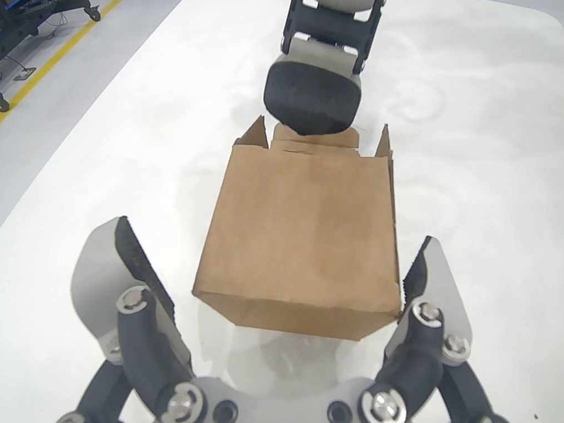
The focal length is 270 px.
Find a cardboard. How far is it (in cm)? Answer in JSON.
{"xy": [300, 246], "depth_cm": 10.9}
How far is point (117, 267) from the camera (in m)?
0.081
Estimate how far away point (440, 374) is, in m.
0.069
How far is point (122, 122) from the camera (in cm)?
27.2
